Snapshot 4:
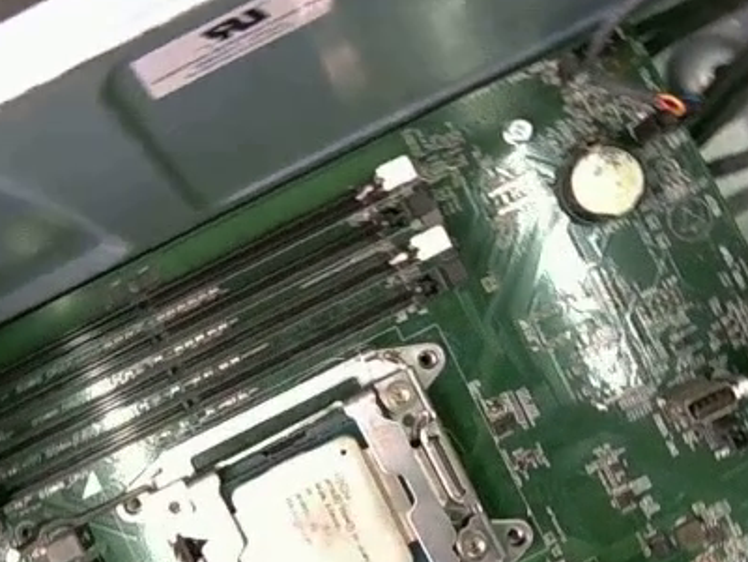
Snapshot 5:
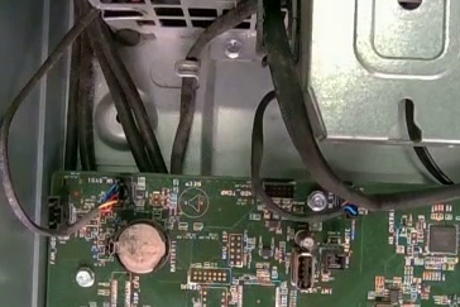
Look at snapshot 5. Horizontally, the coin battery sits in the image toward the left.
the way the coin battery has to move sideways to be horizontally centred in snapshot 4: left.
